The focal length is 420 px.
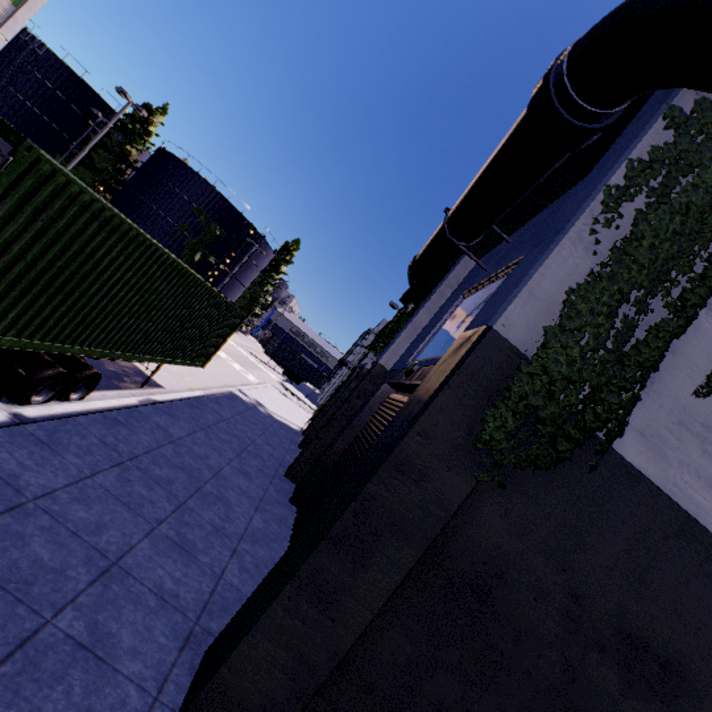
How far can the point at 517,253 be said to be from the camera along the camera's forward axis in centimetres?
907

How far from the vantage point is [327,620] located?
13.7 ft

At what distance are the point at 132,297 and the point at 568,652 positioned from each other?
8.61 m

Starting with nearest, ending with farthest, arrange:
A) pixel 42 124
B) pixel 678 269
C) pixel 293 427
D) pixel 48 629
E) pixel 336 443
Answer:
pixel 48 629 → pixel 678 269 → pixel 336 443 → pixel 293 427 → pixel 42 124

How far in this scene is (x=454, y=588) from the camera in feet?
15.6

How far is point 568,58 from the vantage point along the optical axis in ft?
18.1

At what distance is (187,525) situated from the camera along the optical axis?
23.5 feet

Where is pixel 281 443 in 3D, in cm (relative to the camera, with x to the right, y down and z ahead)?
(-317, 379, 1812)

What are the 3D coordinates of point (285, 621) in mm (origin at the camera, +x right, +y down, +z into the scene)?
(-696, 2645, 4132)

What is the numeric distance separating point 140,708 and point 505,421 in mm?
4354

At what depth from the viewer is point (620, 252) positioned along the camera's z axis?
448 centimetres

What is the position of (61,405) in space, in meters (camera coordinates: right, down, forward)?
(-5.27, 0.90, 7.76)

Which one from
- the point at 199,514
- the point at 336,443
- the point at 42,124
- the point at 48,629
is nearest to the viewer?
the point at 48,629

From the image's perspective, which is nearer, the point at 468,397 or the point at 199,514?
the point at 468,397

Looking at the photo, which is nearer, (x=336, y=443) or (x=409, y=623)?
(x=409, y=623)

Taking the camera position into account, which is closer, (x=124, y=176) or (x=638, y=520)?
(x=638, y=520)

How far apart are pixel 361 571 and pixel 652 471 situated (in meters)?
3.74

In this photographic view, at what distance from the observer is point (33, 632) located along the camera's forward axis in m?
3.82

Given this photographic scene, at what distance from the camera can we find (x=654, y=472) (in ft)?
16.4

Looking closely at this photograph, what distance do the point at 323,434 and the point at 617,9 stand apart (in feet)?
39.7

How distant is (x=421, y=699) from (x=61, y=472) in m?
5.60

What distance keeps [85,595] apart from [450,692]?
419 centimetres

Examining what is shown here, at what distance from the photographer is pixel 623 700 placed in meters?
4.82
